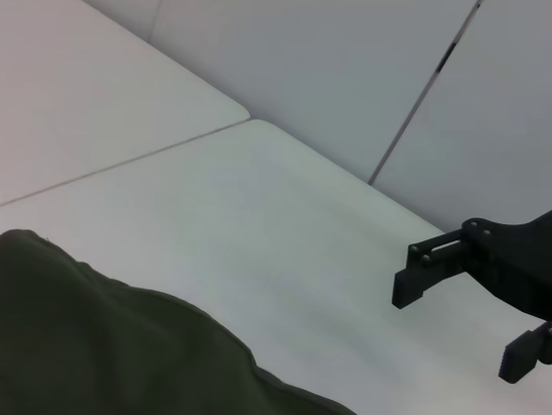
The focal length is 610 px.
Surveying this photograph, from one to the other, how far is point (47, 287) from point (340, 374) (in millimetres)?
226

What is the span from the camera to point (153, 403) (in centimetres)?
35.9

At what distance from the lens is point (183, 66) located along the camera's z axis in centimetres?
89.5

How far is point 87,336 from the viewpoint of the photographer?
14.78 inches

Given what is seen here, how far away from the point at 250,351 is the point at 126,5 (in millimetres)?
654

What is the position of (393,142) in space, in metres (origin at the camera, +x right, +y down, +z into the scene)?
(0.151, -0.083, 0.794)

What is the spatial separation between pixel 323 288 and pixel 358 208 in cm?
20.3

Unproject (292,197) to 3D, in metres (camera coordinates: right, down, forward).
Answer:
(0.018, -0.011, 0.694)

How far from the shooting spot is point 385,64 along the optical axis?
2.515 ft

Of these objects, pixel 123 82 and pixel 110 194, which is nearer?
pixel 110 194

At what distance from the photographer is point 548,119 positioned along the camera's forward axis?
704 millimetres

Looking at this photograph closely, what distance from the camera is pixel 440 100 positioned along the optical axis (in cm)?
75.2

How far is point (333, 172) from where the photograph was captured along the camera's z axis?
0.803 m

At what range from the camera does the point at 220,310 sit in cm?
47.5

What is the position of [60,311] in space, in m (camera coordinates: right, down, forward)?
(-0.134, 0.065, 0.382)

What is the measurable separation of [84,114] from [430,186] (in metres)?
0.428

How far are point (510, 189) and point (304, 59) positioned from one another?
307 millimetres

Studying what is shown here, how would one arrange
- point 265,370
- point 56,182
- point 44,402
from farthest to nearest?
point 56,182 > point 265,370 > point 44,402

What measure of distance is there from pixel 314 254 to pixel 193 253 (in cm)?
13.9

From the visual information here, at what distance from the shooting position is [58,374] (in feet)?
1.187

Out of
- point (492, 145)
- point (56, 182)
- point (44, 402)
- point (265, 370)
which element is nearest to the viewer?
point (44, 402)

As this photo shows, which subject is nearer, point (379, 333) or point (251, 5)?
point (379, 333)
